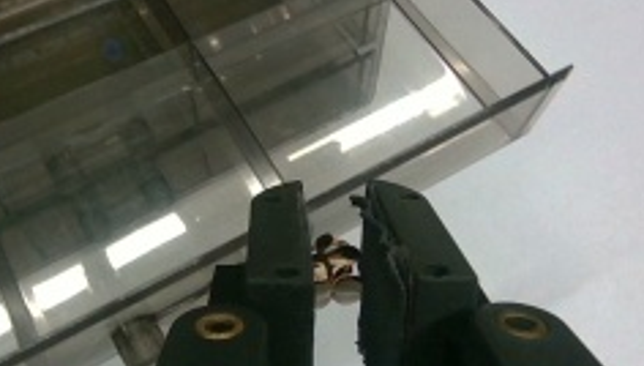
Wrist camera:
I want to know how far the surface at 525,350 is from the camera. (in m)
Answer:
approx. 0.067 metres
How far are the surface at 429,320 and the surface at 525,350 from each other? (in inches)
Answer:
approx. 0.5 inches
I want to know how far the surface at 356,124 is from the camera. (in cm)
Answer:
approx. 26.6 centimetres
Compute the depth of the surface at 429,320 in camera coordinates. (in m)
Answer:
approx. 0.076 metres
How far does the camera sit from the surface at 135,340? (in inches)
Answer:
approx. 5.0 inches
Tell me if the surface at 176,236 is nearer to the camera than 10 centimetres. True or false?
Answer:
false
